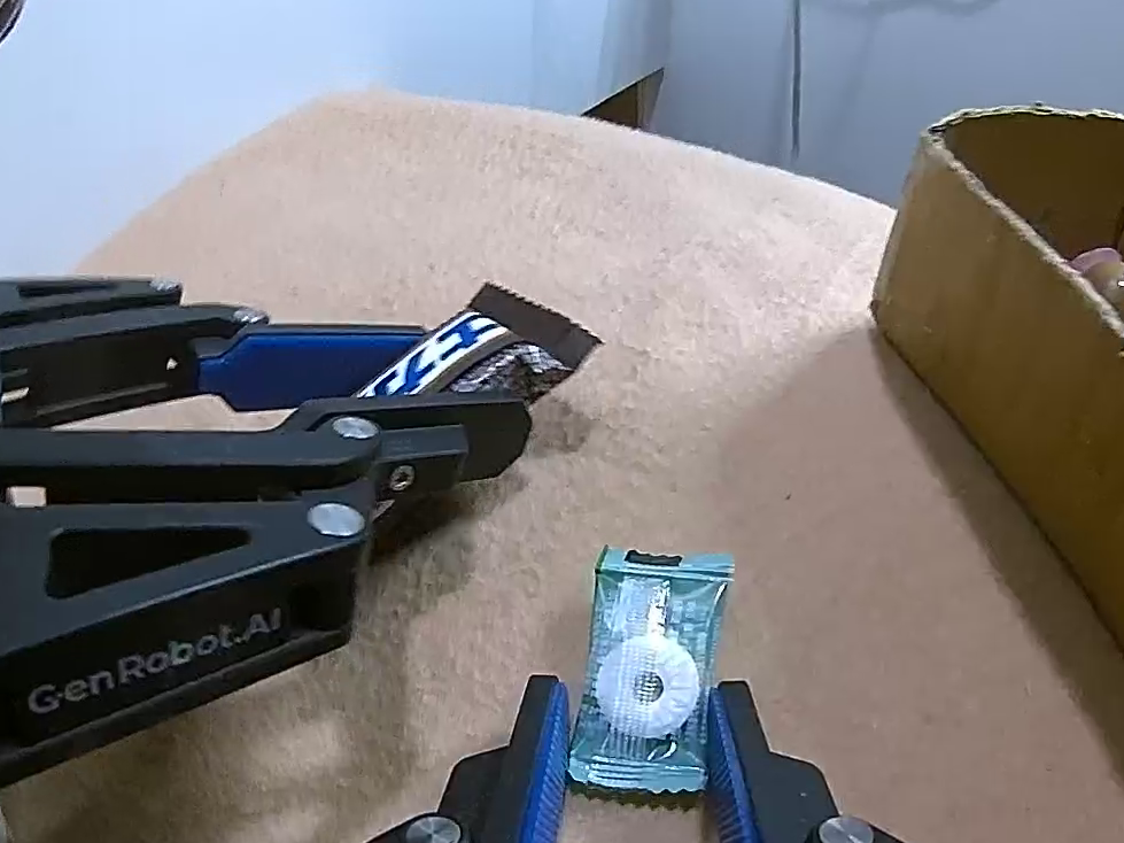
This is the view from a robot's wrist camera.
Question: camera to the green mint packet distance pls
Answer: About 11.9 cm

Question: How wide is the green mint packet where the fingers would close on it?
Answer: About 2.2 cm

Question: How long is the green mint packet in reality?
Answer: About 4.4 cm

